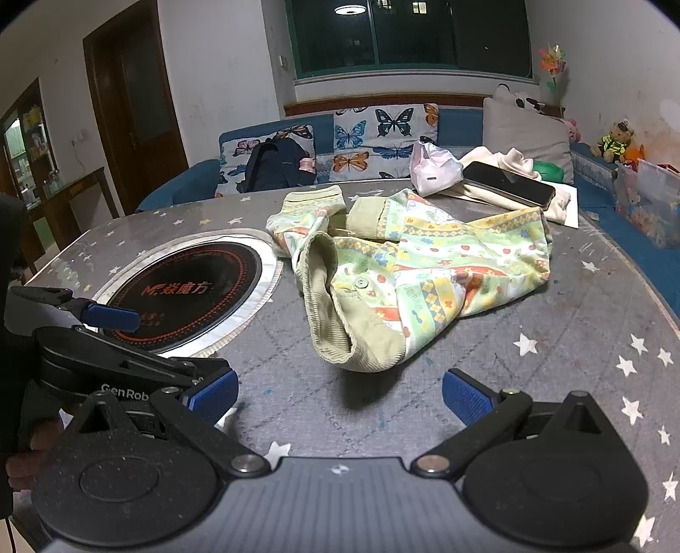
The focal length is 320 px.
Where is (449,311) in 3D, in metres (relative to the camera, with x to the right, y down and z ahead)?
(0.089, 0.014, 0.245)

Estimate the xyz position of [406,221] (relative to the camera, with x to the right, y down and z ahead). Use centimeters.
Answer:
(7.7, -8.3, 34.8)

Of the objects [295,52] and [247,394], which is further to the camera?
[295,52]

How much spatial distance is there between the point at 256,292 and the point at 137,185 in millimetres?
2877

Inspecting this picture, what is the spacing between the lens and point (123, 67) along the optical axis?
1.760m

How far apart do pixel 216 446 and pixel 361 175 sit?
1.776m

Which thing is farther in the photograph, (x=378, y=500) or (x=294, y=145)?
(x=294, y=145)

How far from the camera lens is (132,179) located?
2.311 metres

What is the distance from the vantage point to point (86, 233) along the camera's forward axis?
70.2 centimetres

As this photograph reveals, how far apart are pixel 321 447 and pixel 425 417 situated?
7.1cm

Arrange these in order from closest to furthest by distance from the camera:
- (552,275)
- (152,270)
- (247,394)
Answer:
(247,394)
(552,275)
(152,270)

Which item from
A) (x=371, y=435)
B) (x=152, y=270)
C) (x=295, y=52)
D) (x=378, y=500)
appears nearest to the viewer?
(x=378, y=500)

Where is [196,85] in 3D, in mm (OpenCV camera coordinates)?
(-1008, -1480, 1715)

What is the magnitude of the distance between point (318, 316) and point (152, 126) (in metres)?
2.883

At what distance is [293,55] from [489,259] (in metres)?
2.792

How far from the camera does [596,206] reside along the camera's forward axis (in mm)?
1094

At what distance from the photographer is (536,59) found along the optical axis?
5.649ft

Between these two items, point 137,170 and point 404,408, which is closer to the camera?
point 404,408

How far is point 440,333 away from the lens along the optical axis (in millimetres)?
250

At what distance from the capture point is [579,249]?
0.327 meters

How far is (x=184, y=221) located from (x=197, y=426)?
599 millimetres

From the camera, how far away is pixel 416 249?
31.0 cm

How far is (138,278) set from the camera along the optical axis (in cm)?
41.5
